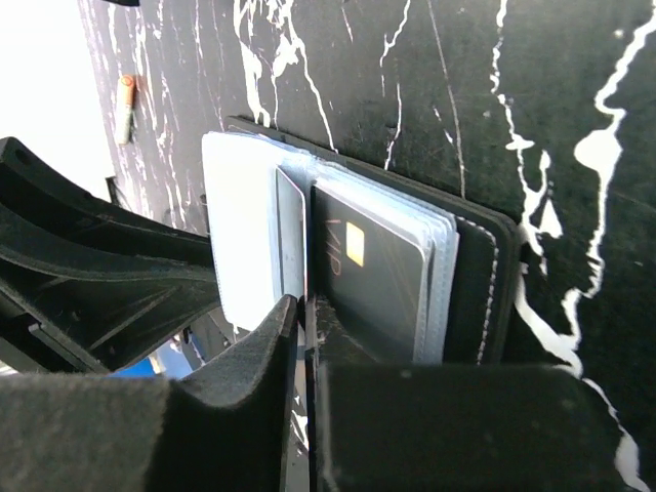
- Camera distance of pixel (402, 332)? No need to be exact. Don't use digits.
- five inches
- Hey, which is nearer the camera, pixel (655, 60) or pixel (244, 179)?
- pixel (655, 60)
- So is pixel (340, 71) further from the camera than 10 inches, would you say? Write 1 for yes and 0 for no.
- 0
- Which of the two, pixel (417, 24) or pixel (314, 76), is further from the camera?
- pixel (314, 76)
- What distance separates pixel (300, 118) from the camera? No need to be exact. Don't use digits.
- six inches
